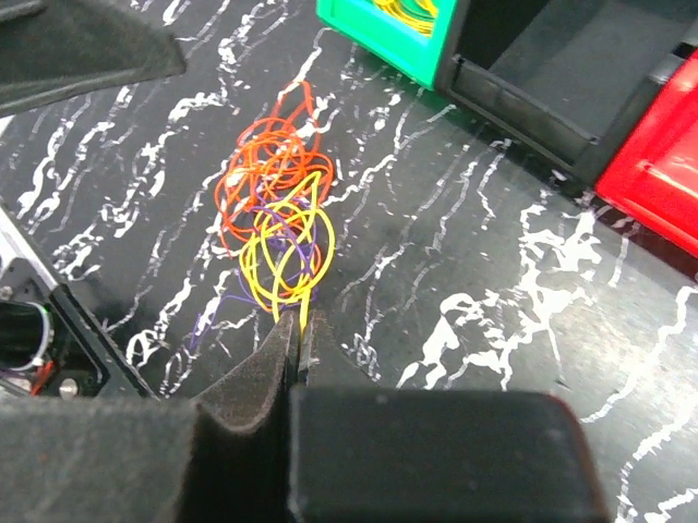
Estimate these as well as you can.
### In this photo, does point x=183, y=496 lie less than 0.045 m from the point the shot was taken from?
yes

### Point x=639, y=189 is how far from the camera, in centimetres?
24 cm

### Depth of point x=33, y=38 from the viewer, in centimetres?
12 cm

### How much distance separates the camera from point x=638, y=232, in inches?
11 in

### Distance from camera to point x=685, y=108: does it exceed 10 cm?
yes

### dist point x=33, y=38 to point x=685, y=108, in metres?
0.26 m

